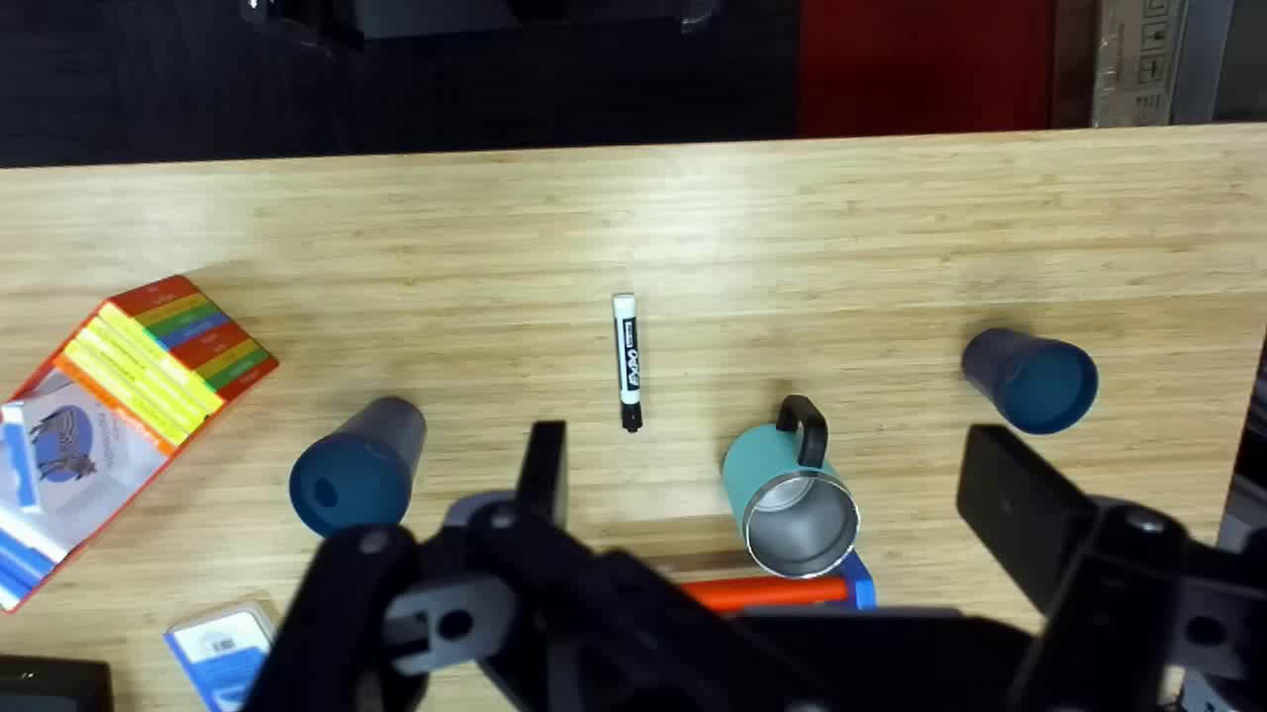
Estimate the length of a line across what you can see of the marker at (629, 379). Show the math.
True span: about 12.6 cm
Edge pixels: (623, 294), (634, 432)
Span in pixels = sqrt((634 - 623)^2 + (432 - 294)^2) = 138 px
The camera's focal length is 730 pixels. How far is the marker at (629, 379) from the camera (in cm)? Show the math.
Distance = focal length * true span / span in pixels = 730 * 12.6 / 138 = 66.7 cm
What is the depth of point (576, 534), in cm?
68.6
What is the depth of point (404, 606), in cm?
10.6
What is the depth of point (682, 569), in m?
0.704
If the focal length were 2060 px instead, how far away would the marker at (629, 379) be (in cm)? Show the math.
Distance = focal length * true span / span in pixels = 2060 * 12.6 / 138 = 188.1 cm
